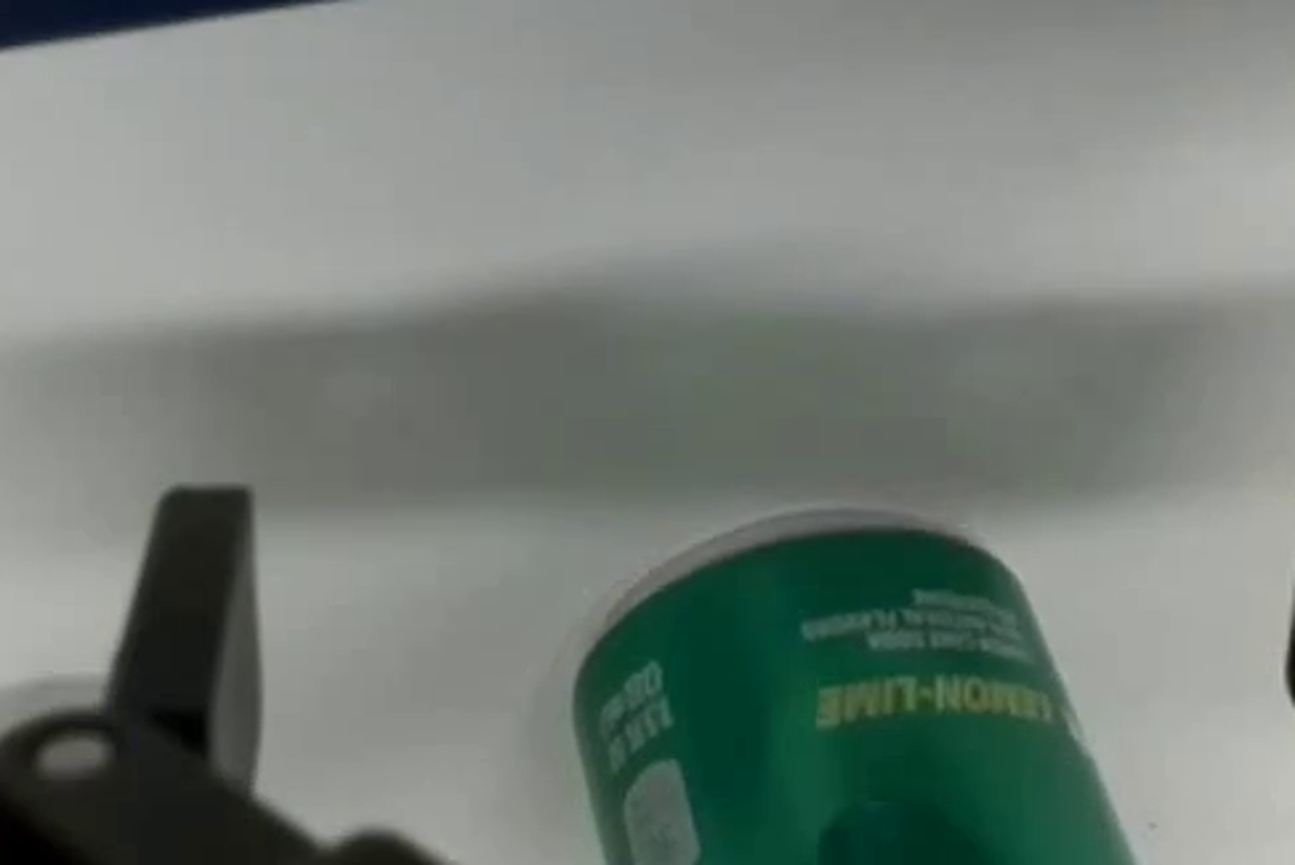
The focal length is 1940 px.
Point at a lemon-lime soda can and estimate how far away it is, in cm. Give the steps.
Pixel: (873, 754)
Edge pixels: (581, 769), (1080, 735)
Apparent span = sqrt((1080 - 581)**2 + (769 - 735)**2) = 500 px
Real span ~ 5.5 cm
Depth = focal length * real span / apparent span = 1940 * 5.5 / 500 = 21.3 cm
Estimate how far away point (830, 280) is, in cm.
19.6
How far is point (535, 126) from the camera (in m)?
0.177
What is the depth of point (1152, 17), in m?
0.177
